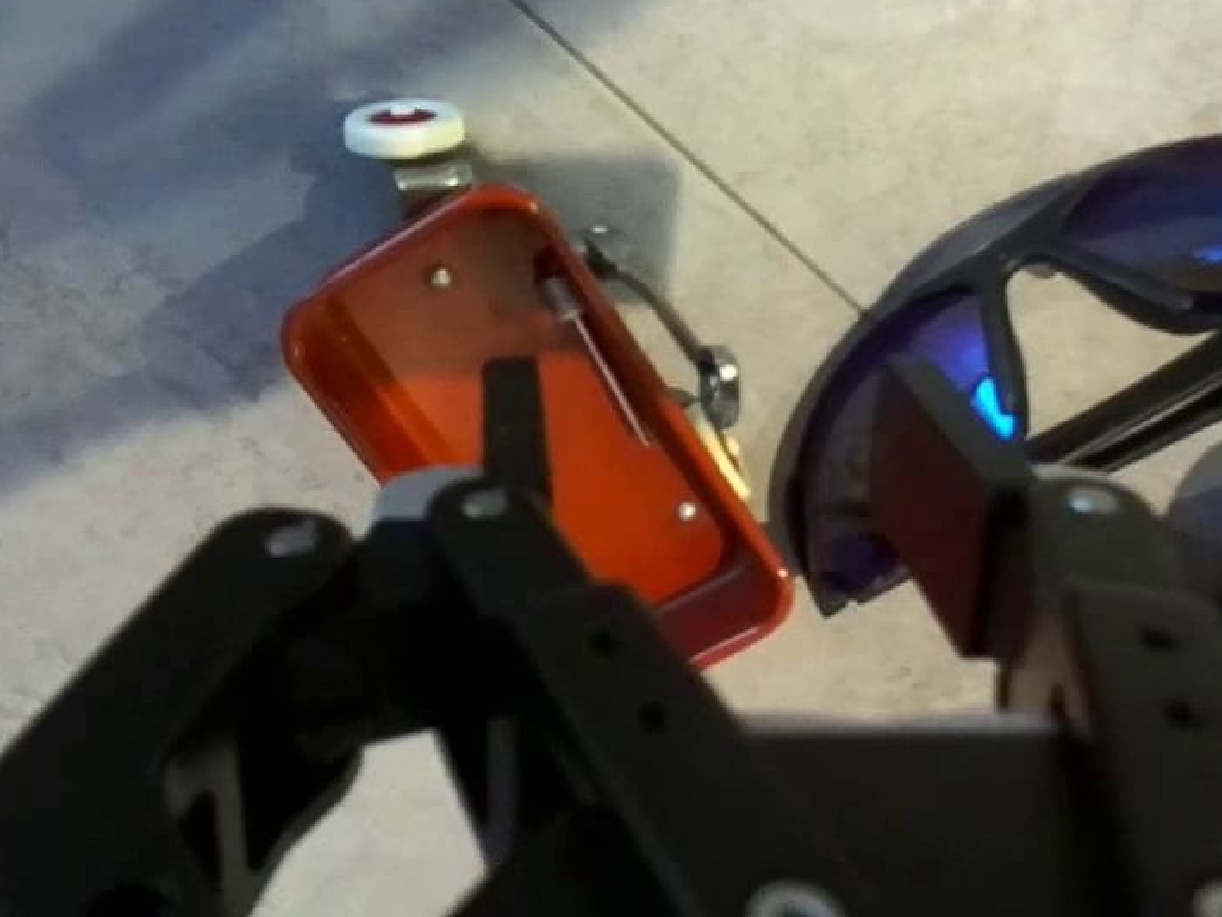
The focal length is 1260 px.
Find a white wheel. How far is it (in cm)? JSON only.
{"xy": [399, 130], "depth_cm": 21.9}
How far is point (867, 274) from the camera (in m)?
0.243
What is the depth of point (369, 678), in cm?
11.7
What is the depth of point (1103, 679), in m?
0.092
